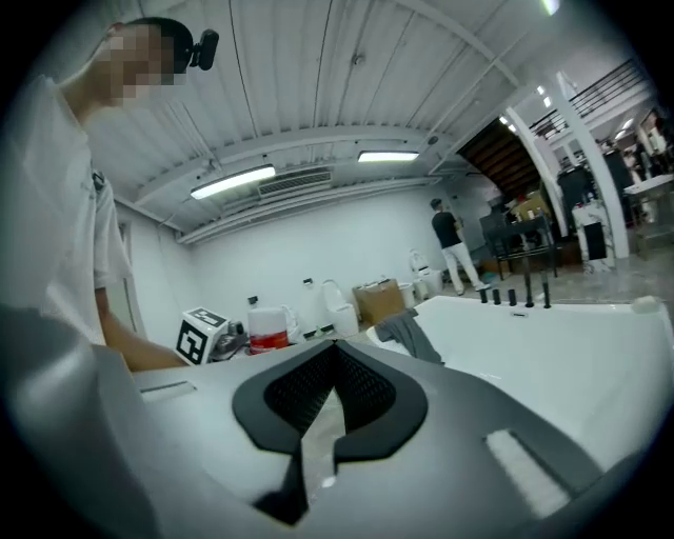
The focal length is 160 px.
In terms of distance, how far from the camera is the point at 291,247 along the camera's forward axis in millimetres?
3056

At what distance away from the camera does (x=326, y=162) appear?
7.640ft

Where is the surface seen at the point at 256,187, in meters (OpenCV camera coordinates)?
(-1.448, -1.354, 2.491)

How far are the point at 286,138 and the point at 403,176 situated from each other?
9.434ft

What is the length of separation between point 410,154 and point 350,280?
8.402 feet

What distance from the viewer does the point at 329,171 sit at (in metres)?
2.493

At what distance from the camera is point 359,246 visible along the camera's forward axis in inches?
129.27

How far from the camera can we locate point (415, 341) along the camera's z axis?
101.5 cm

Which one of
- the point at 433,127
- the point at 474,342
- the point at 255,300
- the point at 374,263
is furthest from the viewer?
the point at 374,263

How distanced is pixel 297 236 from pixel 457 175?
481.6 centimetres

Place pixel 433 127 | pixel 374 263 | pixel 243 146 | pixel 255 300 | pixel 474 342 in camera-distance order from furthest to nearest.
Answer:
pixel 374 263 > pixel 255 300 > pixel 433 127 > pixel 243 146 > pixel 474 342

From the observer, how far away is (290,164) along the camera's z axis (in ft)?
7.285

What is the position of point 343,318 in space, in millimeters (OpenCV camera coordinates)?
(97, 864, 2418)

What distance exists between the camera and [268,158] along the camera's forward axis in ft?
6.322

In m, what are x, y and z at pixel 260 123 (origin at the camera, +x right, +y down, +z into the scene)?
(-0.875, -1.594, 1.342)

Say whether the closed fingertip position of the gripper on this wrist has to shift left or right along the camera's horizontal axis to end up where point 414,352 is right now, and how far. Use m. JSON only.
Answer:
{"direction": "right", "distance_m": 0.553}

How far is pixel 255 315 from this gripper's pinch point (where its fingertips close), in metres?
0.141

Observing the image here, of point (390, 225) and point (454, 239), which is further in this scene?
point (390, 225)

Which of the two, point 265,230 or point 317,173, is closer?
point 317,173

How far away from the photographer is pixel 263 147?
1518 millimetres

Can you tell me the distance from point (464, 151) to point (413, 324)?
3946mm

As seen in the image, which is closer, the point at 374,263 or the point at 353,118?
the point at 353,118

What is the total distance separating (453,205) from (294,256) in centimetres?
464.9

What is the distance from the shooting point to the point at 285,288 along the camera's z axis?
2.943 meters

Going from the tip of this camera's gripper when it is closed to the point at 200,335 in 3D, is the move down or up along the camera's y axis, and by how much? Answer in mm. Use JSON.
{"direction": "down", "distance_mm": 39}

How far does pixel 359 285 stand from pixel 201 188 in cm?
295.3

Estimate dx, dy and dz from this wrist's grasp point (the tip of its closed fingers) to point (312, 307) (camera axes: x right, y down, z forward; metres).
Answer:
(-0.484, 0.800, 2.864)
